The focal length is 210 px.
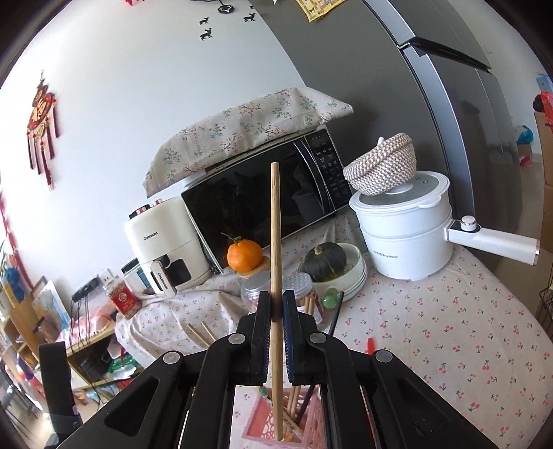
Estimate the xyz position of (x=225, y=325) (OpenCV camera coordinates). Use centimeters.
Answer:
(-16.4, 26.1, 62.0)

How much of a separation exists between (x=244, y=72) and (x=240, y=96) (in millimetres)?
133

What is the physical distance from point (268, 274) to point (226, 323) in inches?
13.12

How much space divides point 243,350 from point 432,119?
1.944 feet

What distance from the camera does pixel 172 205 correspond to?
59.0 cm

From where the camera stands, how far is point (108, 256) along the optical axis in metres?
0.775

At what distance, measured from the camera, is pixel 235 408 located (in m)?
0.291

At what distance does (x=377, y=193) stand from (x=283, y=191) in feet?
0.855

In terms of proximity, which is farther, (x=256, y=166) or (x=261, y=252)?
(x=256, y=166)

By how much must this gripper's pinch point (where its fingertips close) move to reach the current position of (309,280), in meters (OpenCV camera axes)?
(0.054, 0.029, 0.241)

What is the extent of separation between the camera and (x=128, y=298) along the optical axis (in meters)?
0.602

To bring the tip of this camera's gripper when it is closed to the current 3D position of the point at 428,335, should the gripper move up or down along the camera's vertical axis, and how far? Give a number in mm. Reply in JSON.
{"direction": "down", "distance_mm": 117}

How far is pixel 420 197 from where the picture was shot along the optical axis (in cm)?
30.9

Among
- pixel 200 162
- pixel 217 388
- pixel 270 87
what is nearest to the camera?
pixel 217 388

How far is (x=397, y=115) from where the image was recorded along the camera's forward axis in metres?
0.454

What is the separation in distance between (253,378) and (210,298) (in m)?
0.568

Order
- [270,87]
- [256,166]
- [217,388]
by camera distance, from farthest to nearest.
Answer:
[270,87] > [256,166] > [217,388]

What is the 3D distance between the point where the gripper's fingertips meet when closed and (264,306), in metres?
0.024

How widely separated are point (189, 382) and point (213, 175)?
51.6 centimetres

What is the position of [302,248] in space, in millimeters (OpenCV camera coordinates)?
(75, 17, 654)

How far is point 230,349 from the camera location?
73mm

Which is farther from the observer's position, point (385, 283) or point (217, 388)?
point (385, 283)

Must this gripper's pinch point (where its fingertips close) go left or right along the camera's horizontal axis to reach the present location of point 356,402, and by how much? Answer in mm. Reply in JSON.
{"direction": "right", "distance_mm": 22}

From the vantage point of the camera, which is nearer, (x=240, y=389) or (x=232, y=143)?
(x=240, y=389)

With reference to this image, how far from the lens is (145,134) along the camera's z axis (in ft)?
2.280

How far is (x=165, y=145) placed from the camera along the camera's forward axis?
44.3 centimetres

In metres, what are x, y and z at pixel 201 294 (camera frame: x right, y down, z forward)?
(-0.229, 0.154, 0.598)
